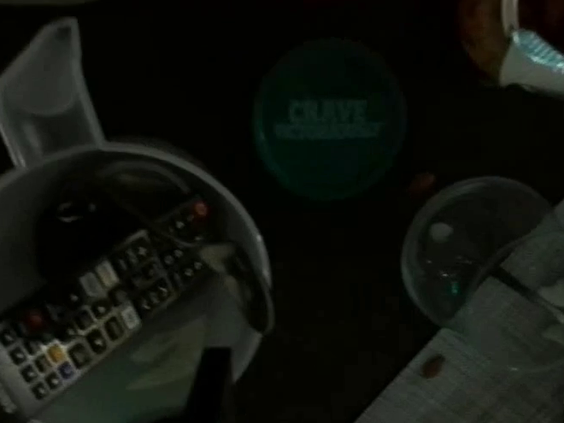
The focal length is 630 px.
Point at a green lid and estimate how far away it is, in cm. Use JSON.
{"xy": [331, 103], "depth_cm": 34.1}
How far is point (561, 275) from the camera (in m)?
0.394
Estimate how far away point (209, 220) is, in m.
0.296
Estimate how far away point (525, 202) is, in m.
0.348
